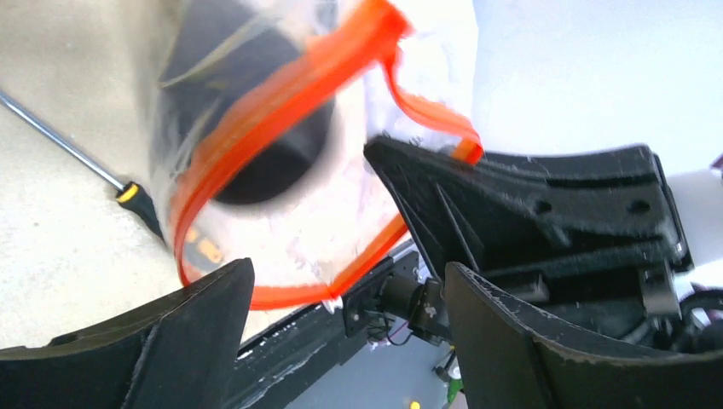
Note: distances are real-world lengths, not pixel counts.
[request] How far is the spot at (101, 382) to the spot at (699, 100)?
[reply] Around 28.5 in, point to point.
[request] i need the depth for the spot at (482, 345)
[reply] Roughly 3.8 in.
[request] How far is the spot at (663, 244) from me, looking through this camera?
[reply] Estimated at 5.1 in.
